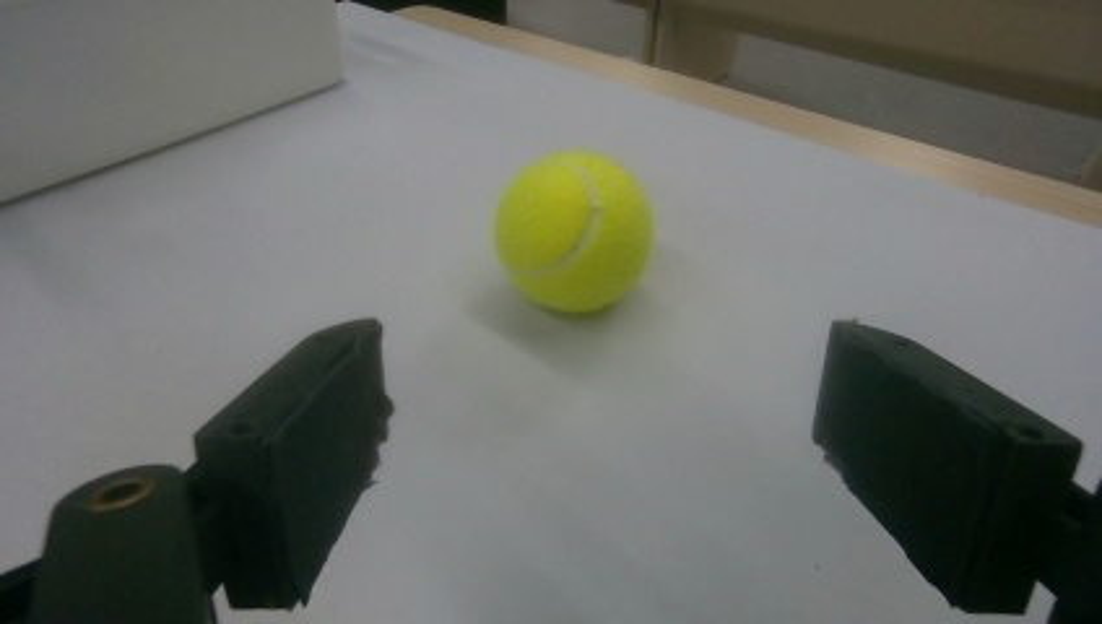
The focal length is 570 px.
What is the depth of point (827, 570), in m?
0.175
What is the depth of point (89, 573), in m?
0.048
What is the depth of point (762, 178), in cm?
34.2
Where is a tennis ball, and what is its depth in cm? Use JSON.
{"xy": [575, 230], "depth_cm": 21.1}
